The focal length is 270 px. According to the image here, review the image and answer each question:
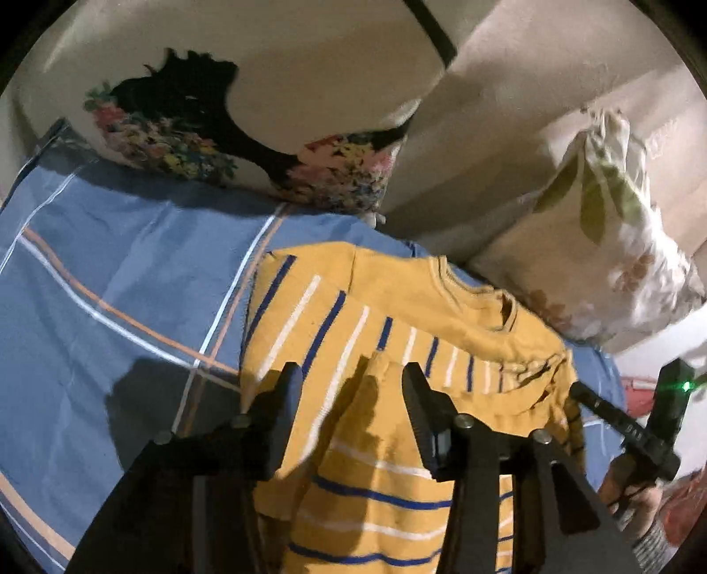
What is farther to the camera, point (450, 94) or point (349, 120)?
point (450, 94)

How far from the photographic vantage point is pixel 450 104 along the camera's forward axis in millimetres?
177

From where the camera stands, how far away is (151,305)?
0.14 meters

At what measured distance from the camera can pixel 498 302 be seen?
0.28 meters

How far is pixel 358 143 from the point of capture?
0.538 ft

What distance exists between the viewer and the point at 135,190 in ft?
0.53

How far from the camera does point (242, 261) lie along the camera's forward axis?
0.610ft

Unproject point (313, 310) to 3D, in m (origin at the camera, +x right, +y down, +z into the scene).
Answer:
(-0.024, 0.009, 0.170)

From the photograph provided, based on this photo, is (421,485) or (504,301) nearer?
(421,485)

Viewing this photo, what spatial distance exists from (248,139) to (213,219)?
0.236 ft

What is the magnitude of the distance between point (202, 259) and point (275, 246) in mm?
57

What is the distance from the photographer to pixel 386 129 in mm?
151

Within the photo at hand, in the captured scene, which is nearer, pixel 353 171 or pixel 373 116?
pixel 373 116

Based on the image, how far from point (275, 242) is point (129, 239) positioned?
11.9 centimetres

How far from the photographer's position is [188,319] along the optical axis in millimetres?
152

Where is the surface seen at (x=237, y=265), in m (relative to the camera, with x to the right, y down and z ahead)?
(-0.083, -0.022, 0.183)

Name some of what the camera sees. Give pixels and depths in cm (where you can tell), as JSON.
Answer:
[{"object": "beige blanket", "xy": [507, 146], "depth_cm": 18.8}, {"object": "floral black-patterned pillow", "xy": [229, 133], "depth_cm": 13.5}, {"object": "small yellow sweater", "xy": [397, 318], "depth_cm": 20.1}, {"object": "blue bedsheet", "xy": [111, 273]}]

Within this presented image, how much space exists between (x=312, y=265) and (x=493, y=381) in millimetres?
178
